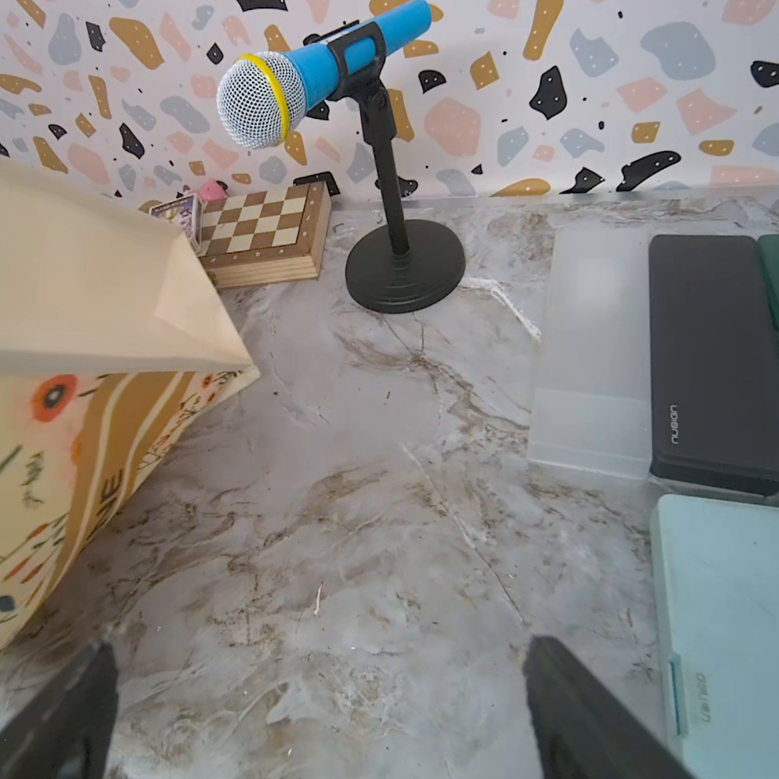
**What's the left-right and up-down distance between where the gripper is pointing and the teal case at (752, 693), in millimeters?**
193 to the right / 138 down

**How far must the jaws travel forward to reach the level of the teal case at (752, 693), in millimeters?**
88

